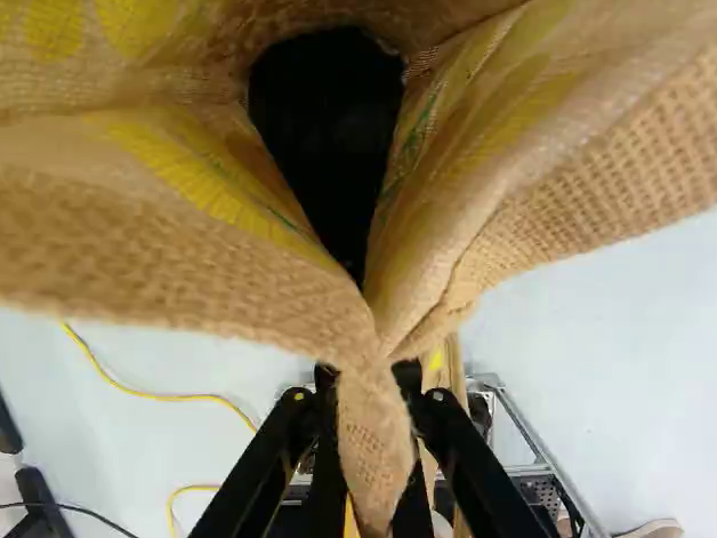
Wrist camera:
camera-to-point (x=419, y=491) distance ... 84 mm
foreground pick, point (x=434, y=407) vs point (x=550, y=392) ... Point (x=434, y=407)
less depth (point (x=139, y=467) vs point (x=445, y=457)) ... Point (x=445, y=457)
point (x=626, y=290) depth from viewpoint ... 660 mm
